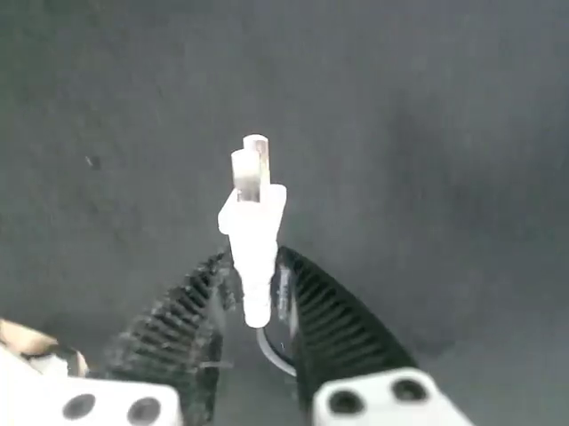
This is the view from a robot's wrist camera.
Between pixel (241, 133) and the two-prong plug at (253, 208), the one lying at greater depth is pixel (241, 133).
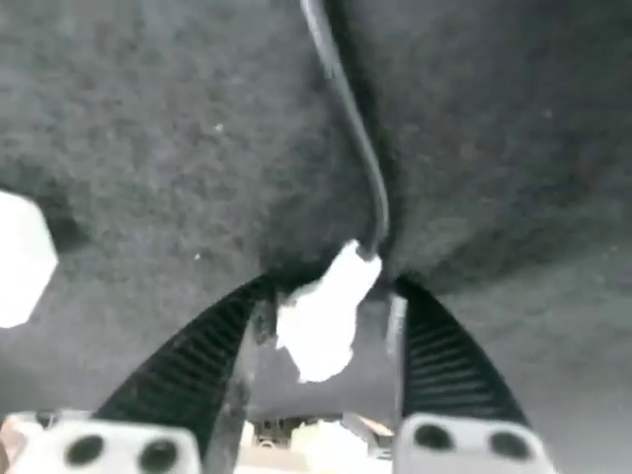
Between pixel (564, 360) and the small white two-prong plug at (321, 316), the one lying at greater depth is pixel (564, 360).
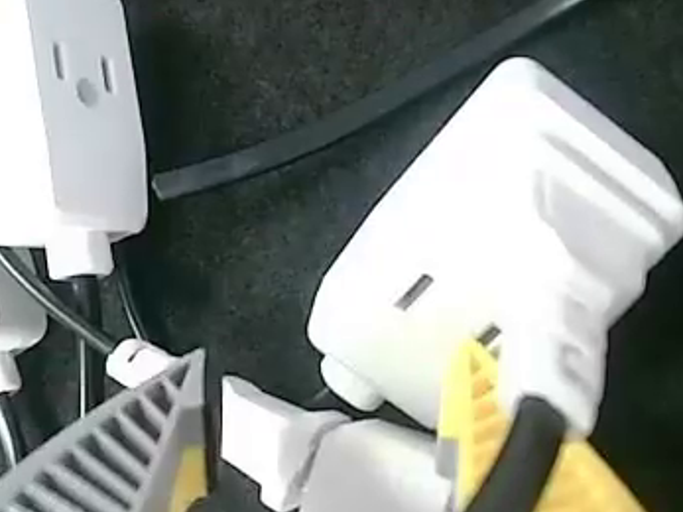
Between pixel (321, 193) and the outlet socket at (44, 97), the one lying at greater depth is pixel (321, 193).
